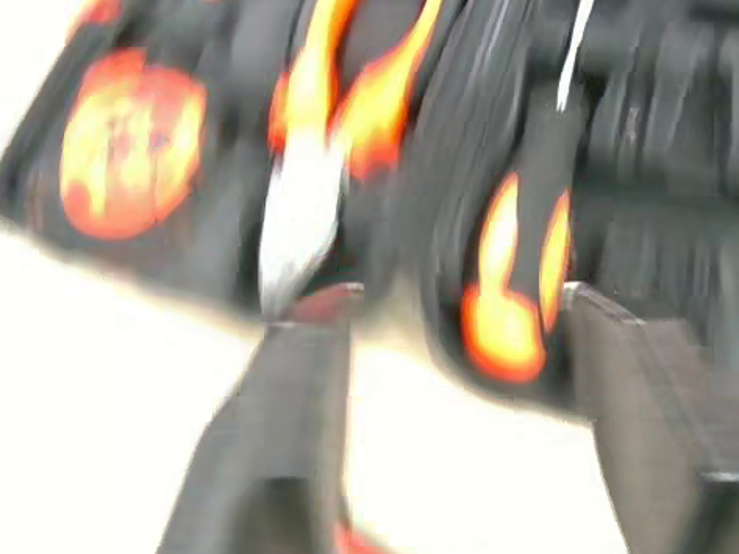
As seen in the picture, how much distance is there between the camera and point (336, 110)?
0.632 feet

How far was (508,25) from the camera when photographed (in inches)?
7.59

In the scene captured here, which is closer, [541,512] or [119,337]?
[541,512]

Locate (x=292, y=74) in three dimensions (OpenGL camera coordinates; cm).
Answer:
(-2.5, 6.6, -20.1)

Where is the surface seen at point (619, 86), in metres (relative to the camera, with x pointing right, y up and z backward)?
(0.077, 0.059, -0.185)

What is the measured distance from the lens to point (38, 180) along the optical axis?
7.75 inches

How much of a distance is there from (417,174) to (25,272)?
0.139 meters

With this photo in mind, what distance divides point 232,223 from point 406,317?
2.32 inches

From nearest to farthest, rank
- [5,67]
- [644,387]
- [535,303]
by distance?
[644,387] → [535,303] → [5,67]

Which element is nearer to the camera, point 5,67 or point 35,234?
point 35,234

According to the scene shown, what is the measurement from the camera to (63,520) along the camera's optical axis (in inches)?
6.99

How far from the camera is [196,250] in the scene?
7.10 inches

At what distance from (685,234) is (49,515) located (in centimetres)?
19.8

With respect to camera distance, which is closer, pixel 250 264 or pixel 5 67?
pixel 250 264

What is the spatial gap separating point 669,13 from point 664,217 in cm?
7.6

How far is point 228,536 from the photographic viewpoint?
3.43 inches

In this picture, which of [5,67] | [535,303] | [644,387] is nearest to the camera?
[644,387]

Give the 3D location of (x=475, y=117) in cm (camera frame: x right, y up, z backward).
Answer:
(3.1, 4.7, -18.0)

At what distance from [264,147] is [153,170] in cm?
3.4

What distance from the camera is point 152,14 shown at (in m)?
0.223

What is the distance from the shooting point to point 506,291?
0.512ft

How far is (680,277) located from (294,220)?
109 mm

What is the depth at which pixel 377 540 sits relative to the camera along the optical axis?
16.1 centimetres
